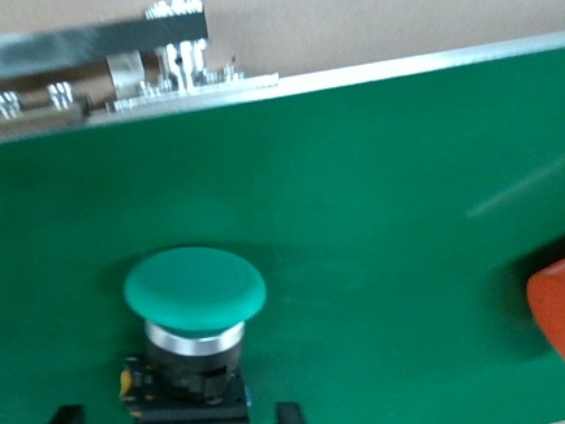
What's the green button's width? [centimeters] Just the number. 2.6
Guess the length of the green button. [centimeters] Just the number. 4.1
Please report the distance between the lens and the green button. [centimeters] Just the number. 14.7
